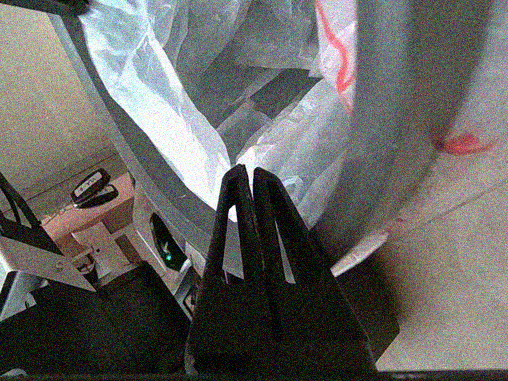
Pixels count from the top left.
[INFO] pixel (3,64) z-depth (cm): 85
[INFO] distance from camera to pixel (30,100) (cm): 95
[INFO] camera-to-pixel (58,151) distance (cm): 113
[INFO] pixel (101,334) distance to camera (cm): 37
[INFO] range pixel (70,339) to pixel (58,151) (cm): 97
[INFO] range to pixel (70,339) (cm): 34
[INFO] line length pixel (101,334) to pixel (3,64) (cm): 86
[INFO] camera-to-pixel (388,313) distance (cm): 57
